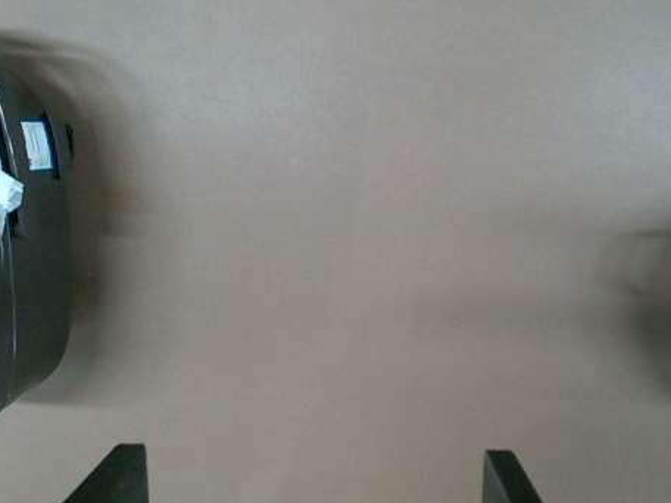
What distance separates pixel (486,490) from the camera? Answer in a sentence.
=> Along the camera's viewing axis, pixel (486,490) is 151 millimeters out.
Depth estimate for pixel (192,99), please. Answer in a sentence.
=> From the look of it, pixel (192,99) is 602 millimeters from the camera.
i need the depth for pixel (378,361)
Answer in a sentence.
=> The scene depth at pixel (378,361) is 638 millimeters.
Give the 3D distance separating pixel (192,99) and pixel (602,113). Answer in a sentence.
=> Between pixel (192,99) and pixel (602,113), the distance is 421 millimeters.
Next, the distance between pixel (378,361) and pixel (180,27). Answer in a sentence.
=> The 3D distance between pixel (378,361) and pixel (180,27) comes to 411 millimeters.
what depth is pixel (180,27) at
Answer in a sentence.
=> Pixel (180,27) has a depth from the camera of 589 millimeters.
